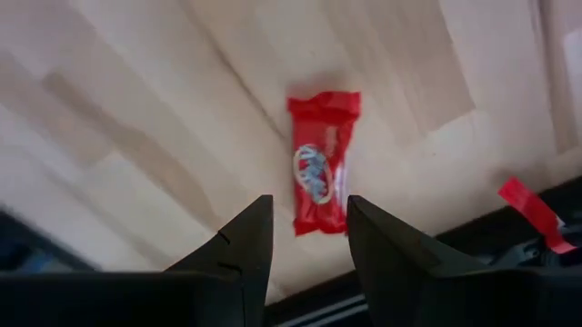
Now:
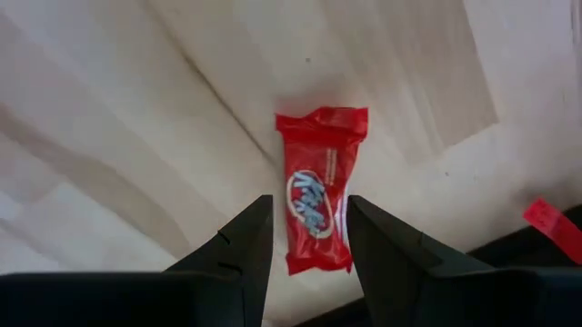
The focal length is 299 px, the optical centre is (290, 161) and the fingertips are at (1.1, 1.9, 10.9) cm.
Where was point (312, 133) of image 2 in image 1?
[315, 113]
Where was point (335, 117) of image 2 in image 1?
[333, 100]
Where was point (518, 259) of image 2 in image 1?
[495, 233]
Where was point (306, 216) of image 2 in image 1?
[311, 185]
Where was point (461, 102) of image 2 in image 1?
[443, 91]
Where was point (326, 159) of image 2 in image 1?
[327, 135]
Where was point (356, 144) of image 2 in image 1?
[351, 123]
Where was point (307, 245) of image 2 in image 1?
[311, 210]
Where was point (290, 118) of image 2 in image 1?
[298, 101]
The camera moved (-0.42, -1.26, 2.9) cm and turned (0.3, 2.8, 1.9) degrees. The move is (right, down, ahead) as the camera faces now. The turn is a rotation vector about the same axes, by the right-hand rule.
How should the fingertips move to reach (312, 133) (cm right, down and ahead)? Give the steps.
Same point in image 1: (315, 113)
Lens distortion: small
Without the rotation = (315, 113) rotated by (-0.3, -2.8, -1.9) degrees = (299, 114)
Disparity in y = 114 - 133 = -19 px
Pixels from centre = 114 - 161 = -47 px
Depth = (focal length * move down - pixels from centre * move ahead) / disparity = (299 * (-1.26) - (-47) * 2.9) / (-19) = (-376.74 - (-136.3)) / (-19) = -240.44 / (-19) = 12.7 cm
Right of the camera = (x - centre x) * depth / focal length = (312 - 290) * 12.7 / 299 = 0.9 cm
Down from the camera = (y - centre y) * depth / focal length = (133 - 161) * 12.7 / 299 = -1.2 cm
From the fingertips = (right, down, depth) - fingertips = (0.9, -1.2, 12.7) - (1.1, 1.9, 10.9) = (-0.2, -3.1, 1.8) cm
Between the fingers? no
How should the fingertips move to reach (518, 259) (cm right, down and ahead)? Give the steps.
Same point in image 1: (495, 233)
Lens distortion: small
Without the rotation = (495, 233) rotated by (-0.3, -2.8, -1.9) degrees = (477, 226)
Disparity in x = 477 - 518 = -41 px
Pixels from centre = 477 - 290 = 187 px
Depth = (focal length * move right - pixels from centre * move ahead) / disparity = (299 * (-0.42) - 187 * 2.9) / (-41) = (-125.58 - 542.3) / (-41) = -667.88 / (-41) = 16.3 cm
Right of the camera ~ 12.7 cm
Down from the camera ~ 5.4 cm
From the fingertips = (right, down, depth) - fingertips = (12.7, 5.4, 16.3) - (1.1, 1.9, 10.9) = (11.6, 3.5, 5.4) cm
Between the fingers? no
